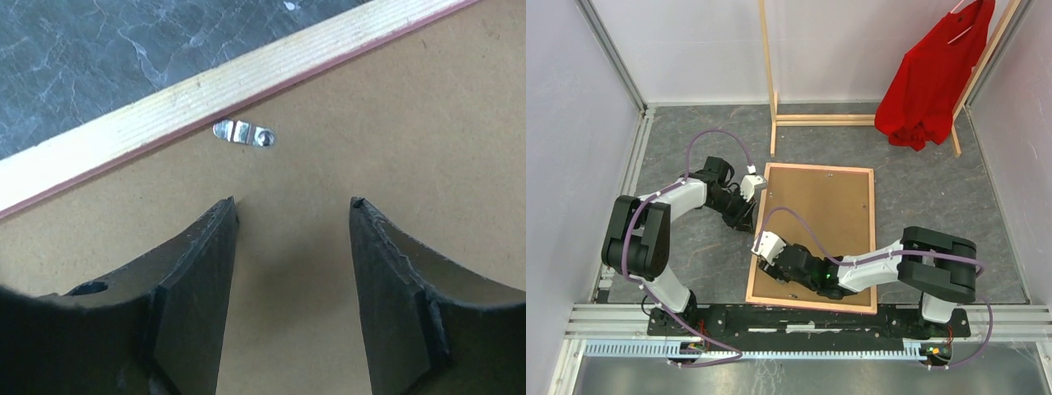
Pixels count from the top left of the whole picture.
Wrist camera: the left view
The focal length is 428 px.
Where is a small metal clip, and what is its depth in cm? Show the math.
Location: (244, 131)
Opposite edges: (212, 127), (274, 138)
Size in pixels = sqrt((274 - 212)**2 + (138 - 127)**2) = 63 px
Real size ~ 2.4 cm
Depth = focal length * real size / size in pixels = 428 * 2.4 / 63 = 16.3 cm
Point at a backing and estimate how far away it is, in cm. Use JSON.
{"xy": [492, 119], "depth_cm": 18.0}
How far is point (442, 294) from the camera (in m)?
0.068
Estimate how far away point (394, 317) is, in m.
0.079
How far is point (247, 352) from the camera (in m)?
0.153
